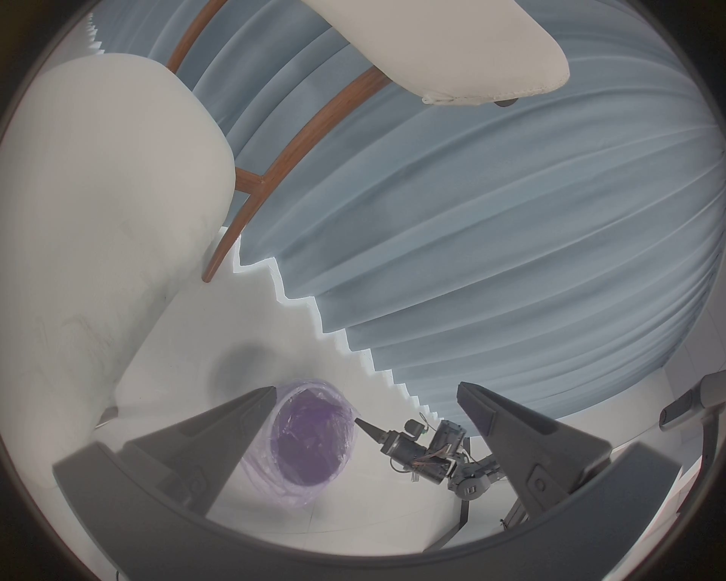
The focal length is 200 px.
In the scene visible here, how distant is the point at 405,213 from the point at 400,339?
45.8 centimetres

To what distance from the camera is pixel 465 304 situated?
0.586 meters

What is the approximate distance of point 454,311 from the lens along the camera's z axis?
0.604m

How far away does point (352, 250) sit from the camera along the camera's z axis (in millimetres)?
515

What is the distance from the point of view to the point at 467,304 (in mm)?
583

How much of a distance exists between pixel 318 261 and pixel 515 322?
0.734m

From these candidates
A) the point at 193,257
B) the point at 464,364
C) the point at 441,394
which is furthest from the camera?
the point at 441,394

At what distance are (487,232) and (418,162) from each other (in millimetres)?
252

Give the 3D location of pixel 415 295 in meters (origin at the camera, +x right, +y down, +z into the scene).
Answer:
(0.152, 0.013, 0.556)

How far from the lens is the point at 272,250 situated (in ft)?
1.942

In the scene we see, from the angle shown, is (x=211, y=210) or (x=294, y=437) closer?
(x=211, y=210)

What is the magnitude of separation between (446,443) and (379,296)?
1.435 feet

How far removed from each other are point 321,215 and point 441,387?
1114 mm

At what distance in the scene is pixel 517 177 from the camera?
30.6cm

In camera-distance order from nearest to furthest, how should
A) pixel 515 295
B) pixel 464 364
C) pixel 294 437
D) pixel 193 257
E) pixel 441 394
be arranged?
1. pixel 193 257
2. pixel 294 437
3. pixel 515 295
4. pixel 464 364
5. pixel 441 394

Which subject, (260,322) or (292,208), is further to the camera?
(260,322)

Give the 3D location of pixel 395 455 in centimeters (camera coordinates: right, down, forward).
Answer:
(6.3, 31.5, 30.3)

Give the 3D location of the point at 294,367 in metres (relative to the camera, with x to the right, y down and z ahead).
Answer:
(-0.233, 0.263, 0.624)

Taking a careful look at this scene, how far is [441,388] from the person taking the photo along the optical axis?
1.053 metres

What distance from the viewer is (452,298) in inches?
23.93

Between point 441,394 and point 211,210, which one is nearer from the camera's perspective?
point 211,210

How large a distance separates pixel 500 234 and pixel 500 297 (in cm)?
20.7

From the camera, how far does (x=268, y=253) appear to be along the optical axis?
0.599 m
